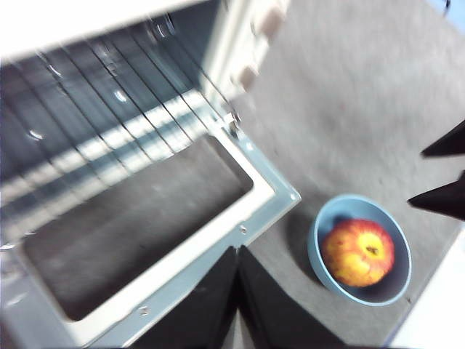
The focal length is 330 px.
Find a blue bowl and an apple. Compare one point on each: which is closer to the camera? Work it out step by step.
Blue bowl: at (347, 206), depth ≈ 40.8 cm
Apple: at (357, 250), depth ≈ 36.1 cm
Compare the depths: 36.1 < 40.8
Answer: apple
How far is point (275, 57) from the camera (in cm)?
55.6
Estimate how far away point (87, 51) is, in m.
0.406
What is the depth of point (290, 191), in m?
0.391
